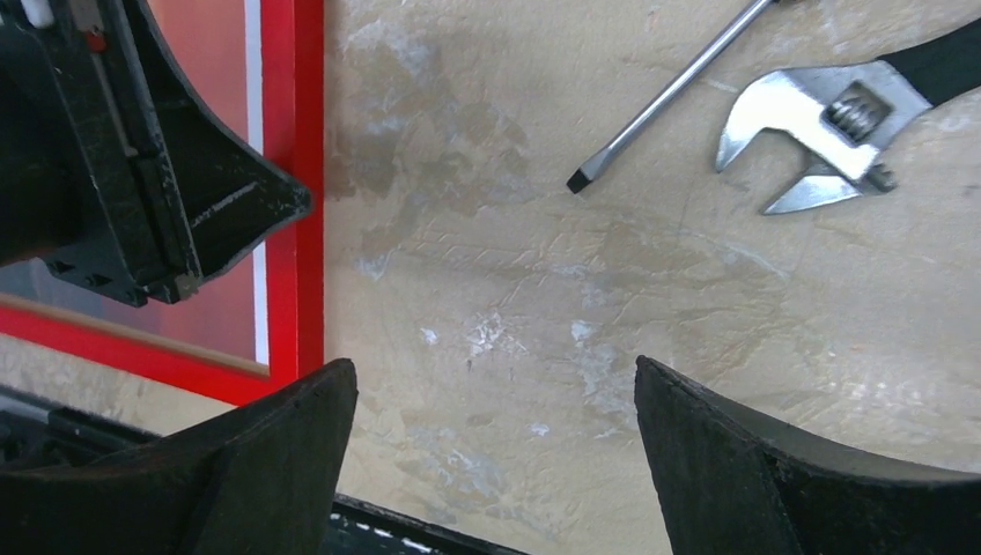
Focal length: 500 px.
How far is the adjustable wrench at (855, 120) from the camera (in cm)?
16.8
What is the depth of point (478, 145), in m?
0.224
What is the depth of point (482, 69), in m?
0.217
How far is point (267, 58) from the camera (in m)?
0.235
